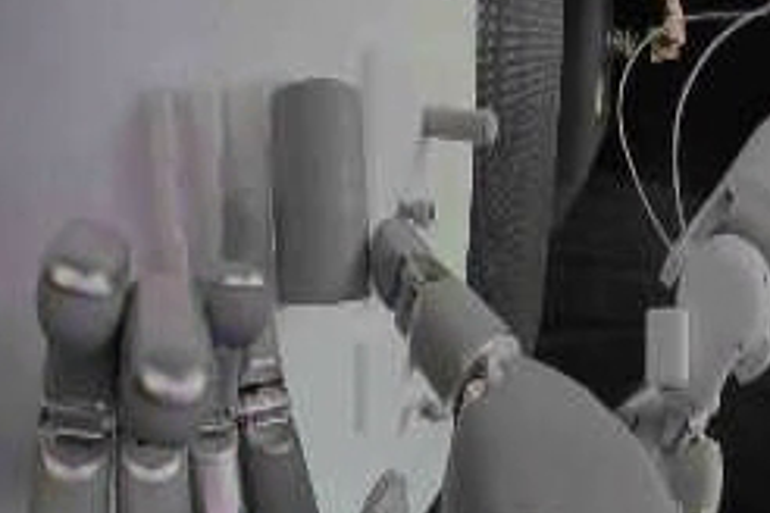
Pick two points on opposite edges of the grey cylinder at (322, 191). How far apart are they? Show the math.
True size ≈ 3.2 cm
Edge pixels: (272, 194), (366, 189)
Apparent size = √((366 − 272)² + (194 − 189)²) = 94 px
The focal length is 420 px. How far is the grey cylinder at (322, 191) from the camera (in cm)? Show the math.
Depth = focal length × true size ÷ apparent size = 420 × 3.2 ÷ 94 = 14.3 cm
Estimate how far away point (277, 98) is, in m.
0.14
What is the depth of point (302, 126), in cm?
13.4
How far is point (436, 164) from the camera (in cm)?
26.1
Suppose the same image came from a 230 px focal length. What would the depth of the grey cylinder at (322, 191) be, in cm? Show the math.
Depth = focal length × true size ÷ apparent size = 230 × 3.2 ÷ 94 = 7.8 cm
